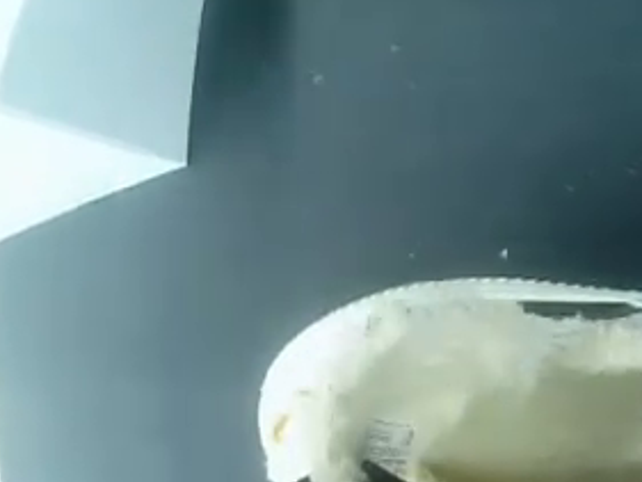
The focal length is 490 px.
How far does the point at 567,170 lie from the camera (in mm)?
189

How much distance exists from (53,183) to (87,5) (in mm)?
133

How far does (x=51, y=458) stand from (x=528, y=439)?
0.44 metres

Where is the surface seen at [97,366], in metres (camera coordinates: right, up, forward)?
(-0.179, -0.095, 0.344)

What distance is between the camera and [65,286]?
1.255 ft

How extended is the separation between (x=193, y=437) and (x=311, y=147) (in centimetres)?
19.1

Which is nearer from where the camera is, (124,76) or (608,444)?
(608,444)

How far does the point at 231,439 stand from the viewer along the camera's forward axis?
0.26 meters

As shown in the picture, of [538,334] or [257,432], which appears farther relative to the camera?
[257,432]

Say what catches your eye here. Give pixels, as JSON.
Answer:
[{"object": "tongue", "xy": [332, 460]}]

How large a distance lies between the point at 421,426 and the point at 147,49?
0.904 feet

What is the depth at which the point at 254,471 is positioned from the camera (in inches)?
9.94

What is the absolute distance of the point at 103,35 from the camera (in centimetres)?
25.4

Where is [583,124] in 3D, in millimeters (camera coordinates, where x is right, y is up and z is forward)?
(114, 54, 187)

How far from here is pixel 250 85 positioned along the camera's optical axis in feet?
0.96

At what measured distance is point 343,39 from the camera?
0.26 m

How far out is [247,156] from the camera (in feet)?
0.93
